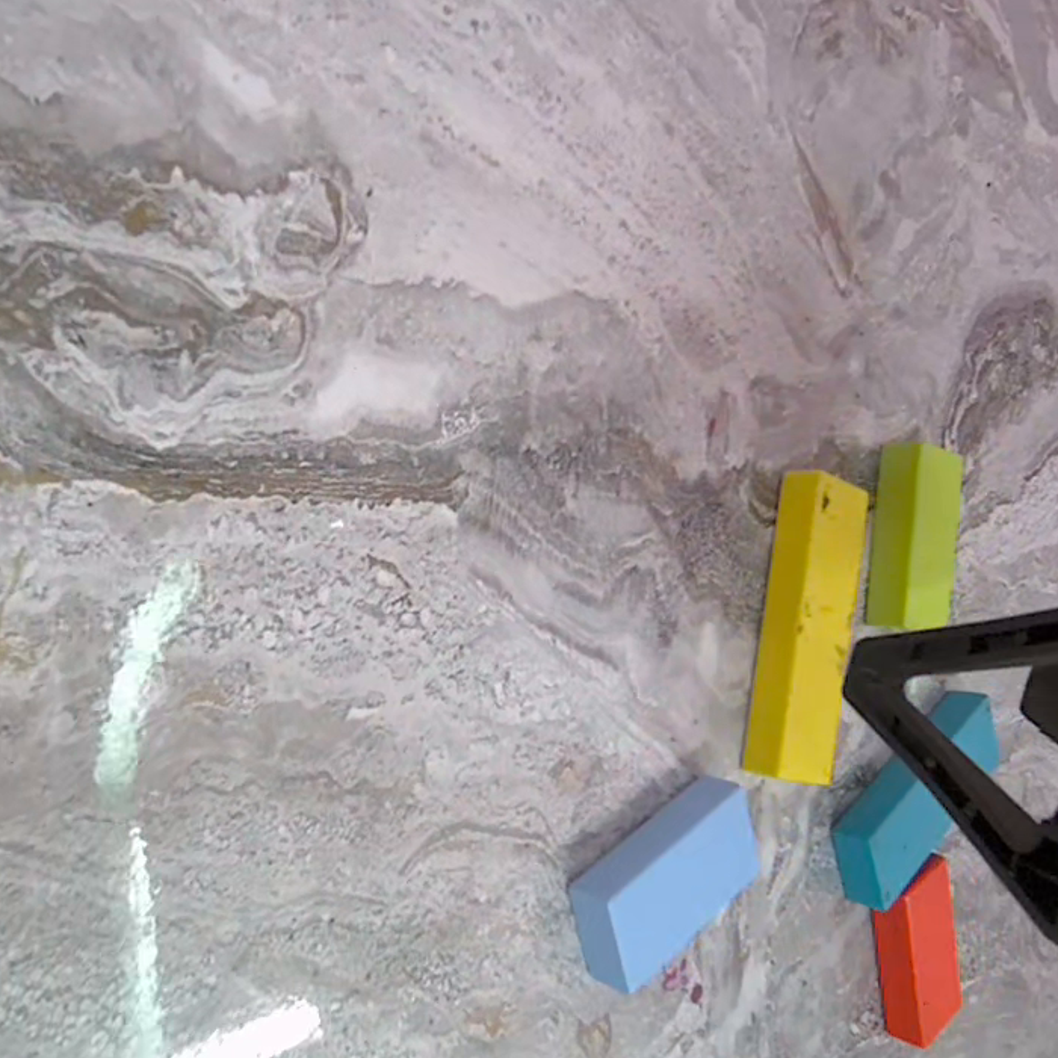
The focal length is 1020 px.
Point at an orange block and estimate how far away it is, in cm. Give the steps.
Location: (916, 949)
Opposite edges: (910, 884), (926, 1046)
Apparent span = √((926 − 910)² + (1046 − 884)²) = 163 px
Physical span ≈ 6.0 cm
Depth = focal length × physical span / apparent span = 1020 × 6.0 / 163 = 37.5 cm
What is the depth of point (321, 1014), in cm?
22.9
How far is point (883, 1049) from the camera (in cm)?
38.2
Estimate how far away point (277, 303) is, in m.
0.213
